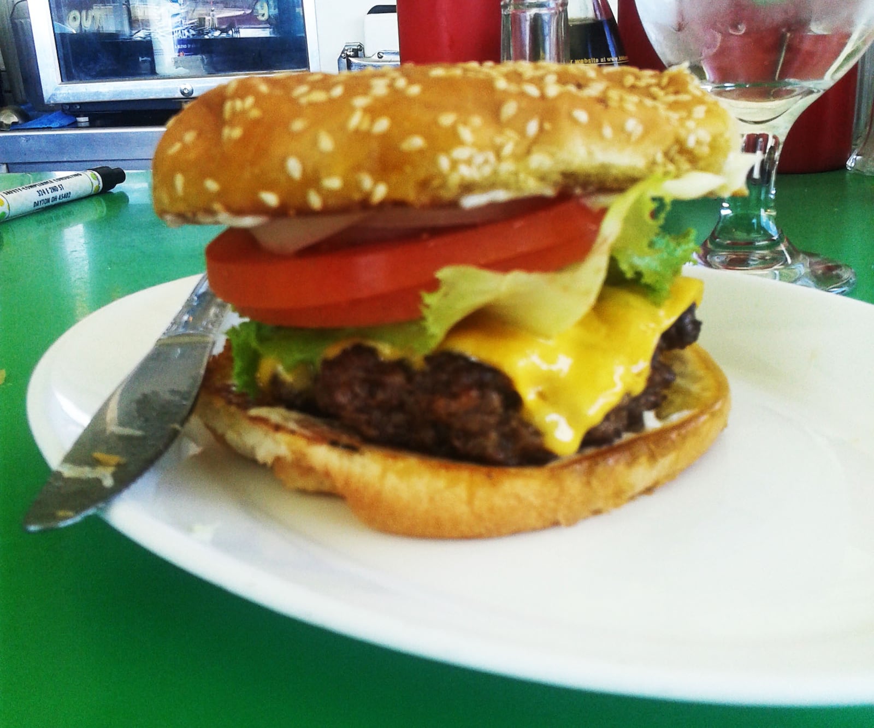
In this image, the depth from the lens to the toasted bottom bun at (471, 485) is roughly 10.2 inches.
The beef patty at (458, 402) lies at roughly 10.4 inches from the camera.
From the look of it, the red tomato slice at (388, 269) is 10.2 inches from the camera.
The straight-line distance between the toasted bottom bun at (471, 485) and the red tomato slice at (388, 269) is 1.9 inches.
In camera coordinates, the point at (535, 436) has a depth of 10.4 inches.
